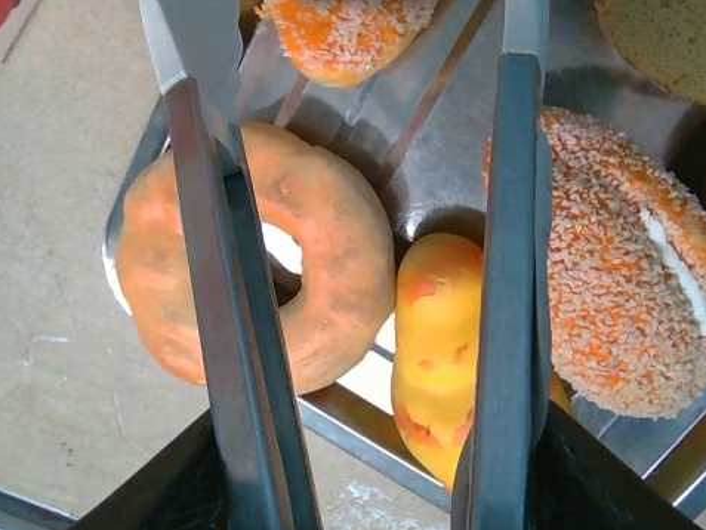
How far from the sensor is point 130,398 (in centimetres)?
27.7

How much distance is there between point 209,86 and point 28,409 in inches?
9.88

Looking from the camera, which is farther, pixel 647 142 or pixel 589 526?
pixel 647 142

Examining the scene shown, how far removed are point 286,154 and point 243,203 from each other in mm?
102

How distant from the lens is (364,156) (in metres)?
0.217

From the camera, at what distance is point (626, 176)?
161 mm

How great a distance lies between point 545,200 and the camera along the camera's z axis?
86 millimetres

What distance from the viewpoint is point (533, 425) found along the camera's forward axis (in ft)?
0.257

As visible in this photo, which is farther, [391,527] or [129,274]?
[391,527]

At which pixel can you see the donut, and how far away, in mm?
[332, 265], 203 mm

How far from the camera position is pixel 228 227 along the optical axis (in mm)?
89

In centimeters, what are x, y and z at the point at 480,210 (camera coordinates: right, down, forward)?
(4.8, -2.0, 21.5)

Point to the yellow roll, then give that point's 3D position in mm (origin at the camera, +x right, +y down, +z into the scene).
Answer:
(437,341), at (29, 26, 198)

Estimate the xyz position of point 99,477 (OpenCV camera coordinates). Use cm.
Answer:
(-12.5, 10.5, 29.6)

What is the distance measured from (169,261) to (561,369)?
0.139 meters

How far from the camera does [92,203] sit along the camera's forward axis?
248 mm

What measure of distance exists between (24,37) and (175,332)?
134 mm

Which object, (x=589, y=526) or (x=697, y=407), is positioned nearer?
(x=589, y=526)

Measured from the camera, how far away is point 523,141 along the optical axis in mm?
86
